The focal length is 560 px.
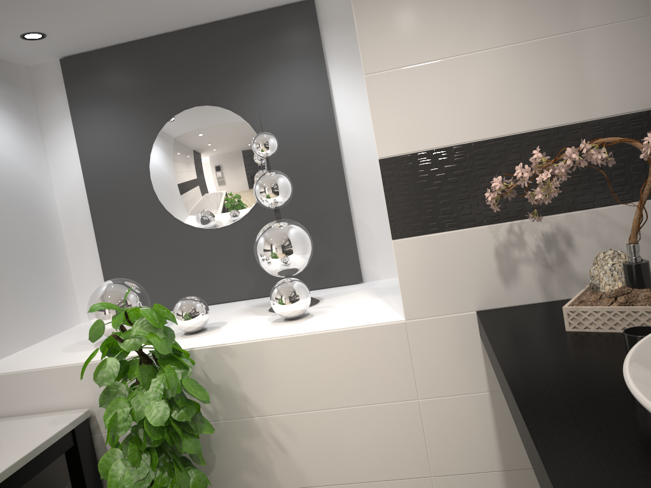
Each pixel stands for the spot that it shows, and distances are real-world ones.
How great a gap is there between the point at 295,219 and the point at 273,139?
0.50m

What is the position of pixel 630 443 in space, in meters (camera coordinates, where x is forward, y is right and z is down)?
(0.91, 0.49, 0.35)

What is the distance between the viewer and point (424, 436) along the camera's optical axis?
6.42 ft

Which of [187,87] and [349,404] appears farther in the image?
[187,87]

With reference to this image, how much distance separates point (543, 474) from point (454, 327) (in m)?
1.00

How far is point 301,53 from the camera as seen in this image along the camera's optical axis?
272 cm

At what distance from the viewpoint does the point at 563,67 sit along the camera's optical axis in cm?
178

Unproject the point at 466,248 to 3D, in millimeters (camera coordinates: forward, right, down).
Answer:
(1873, 470, 75)

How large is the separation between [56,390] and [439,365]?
4.77ft

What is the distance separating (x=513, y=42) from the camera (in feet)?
5.88

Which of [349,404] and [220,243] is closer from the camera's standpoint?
[349,404]

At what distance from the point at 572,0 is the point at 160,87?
194cm

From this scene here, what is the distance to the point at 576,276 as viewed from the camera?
6.00 ft

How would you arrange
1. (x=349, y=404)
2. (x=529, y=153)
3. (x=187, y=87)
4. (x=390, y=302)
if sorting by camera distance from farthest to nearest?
(x=187, y=87), (x=390, y=302), (x=349, y=404), (x=529, y=153)

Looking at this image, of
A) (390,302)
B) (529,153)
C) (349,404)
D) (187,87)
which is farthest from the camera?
(187,87)

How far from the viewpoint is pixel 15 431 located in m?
2.01

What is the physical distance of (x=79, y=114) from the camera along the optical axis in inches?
115

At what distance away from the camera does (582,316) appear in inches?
58.6

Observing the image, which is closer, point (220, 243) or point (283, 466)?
point (283, 466)

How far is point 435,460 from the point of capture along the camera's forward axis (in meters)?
1.95

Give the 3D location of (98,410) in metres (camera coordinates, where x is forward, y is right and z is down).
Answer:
(2.14, -0.87, 0.71)

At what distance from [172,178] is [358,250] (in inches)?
39.4

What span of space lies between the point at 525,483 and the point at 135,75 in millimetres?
2508
